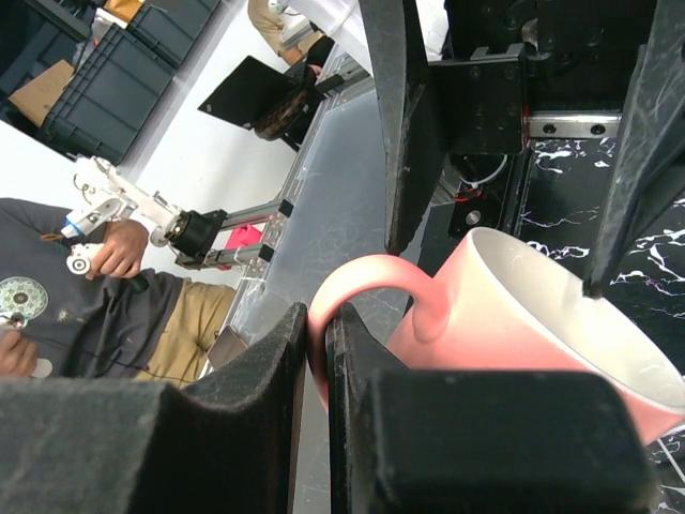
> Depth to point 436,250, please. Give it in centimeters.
54.6 centimeters.
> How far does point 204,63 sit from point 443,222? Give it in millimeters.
2142 millimeters.
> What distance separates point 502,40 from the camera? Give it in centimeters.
18.5 centimeters.
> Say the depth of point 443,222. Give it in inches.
22.1 inches.
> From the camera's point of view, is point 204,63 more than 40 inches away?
Yes.
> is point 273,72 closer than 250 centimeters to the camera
Yes.
